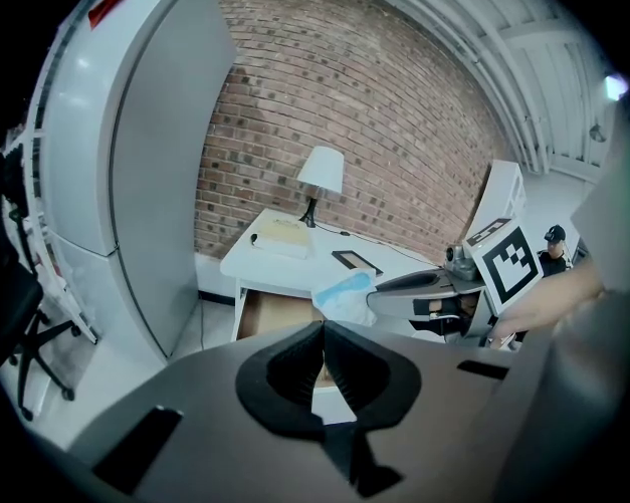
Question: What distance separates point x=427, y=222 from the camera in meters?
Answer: 1.037 m

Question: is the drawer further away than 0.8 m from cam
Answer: no

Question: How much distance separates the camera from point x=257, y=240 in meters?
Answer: 0.383 m

